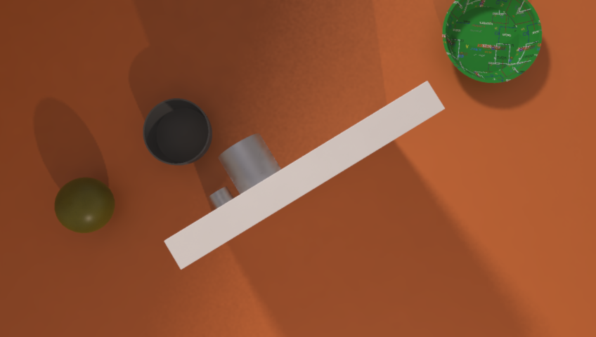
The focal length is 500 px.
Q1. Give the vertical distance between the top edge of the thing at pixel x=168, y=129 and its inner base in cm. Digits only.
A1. 3.0

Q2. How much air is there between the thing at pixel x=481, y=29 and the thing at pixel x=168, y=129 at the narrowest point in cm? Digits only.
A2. 25.5

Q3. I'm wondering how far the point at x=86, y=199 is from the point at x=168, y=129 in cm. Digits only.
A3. 11.1

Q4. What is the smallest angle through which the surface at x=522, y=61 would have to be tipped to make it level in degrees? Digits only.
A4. 58

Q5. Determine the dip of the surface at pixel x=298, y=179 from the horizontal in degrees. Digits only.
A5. 0

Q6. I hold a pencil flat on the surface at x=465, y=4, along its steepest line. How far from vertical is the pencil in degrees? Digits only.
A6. 33

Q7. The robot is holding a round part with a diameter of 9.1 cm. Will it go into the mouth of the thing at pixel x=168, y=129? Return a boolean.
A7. false

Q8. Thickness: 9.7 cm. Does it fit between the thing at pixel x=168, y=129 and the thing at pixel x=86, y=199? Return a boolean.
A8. false

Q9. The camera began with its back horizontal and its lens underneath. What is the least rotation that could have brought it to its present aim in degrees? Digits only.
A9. 3

